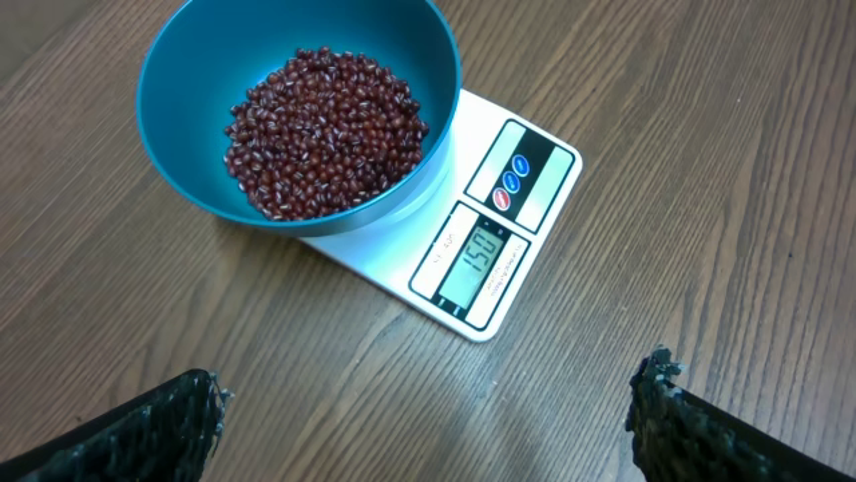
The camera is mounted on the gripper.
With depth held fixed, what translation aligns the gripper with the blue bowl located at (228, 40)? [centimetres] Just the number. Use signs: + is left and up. [12.3, 6.7]
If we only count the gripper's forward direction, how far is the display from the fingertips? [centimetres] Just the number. 17.7
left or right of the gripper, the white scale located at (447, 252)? right
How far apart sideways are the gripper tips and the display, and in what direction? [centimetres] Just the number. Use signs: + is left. -3.2
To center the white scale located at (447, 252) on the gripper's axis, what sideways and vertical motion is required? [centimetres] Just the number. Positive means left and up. [-1.1, -5.5]
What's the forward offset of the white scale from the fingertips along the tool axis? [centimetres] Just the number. 17.6
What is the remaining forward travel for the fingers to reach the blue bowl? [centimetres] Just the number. 22.0
